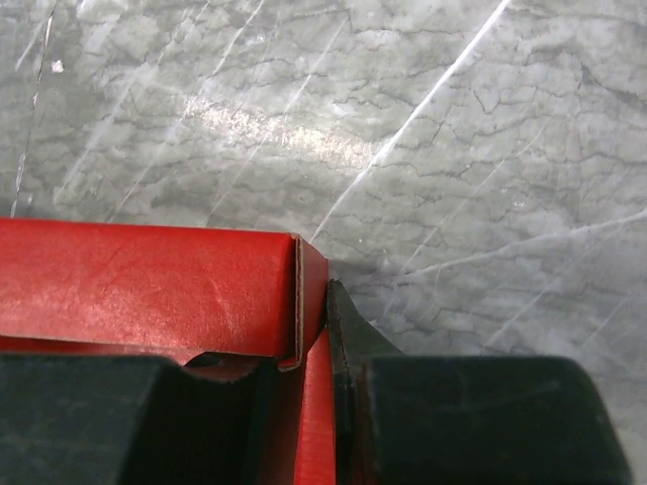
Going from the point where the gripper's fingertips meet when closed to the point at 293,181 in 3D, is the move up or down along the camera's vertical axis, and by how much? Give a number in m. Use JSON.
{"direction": "up", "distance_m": 0.041}

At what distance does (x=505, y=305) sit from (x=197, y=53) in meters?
0.154

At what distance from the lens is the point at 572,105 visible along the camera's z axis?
5.18 inches

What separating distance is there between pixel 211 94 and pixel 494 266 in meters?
0.128

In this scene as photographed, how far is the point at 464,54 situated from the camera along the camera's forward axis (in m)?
0.138

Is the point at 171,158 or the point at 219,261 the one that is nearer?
the point at 219,261

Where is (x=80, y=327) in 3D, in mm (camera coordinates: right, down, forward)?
(-47, 16, 73)

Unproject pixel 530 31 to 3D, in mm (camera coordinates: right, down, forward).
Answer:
(67, -71, 133)

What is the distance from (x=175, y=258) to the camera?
75 mm

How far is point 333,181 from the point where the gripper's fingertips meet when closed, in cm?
4.1

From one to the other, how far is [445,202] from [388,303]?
43mm

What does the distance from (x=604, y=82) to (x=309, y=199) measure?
10.7 centimetres

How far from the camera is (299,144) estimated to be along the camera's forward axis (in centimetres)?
15.3

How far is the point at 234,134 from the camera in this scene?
0.521 feet

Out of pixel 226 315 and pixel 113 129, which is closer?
pixel 226 315

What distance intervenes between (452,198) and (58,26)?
0.608 ft

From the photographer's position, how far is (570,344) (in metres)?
0.136

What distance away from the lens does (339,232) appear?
0.152 meters

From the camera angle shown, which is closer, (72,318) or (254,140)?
(72,318)

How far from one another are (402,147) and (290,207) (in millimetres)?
48

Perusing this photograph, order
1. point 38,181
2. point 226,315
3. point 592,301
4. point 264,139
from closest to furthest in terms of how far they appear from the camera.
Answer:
point 226,315 → point 592,301 → point 264,139 → point 38,181

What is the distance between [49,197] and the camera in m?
0.181

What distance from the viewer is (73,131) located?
0.176 meters

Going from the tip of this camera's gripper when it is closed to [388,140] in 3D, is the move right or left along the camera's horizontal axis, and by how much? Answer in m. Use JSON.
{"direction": "right", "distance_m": 0.027}

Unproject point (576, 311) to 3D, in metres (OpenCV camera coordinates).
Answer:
(0.084, 0.025, 0.135)

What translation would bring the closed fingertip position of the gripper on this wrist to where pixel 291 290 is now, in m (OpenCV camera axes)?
(-0.002, -0.009, -0.070)

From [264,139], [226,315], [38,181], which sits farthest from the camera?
[38,181]
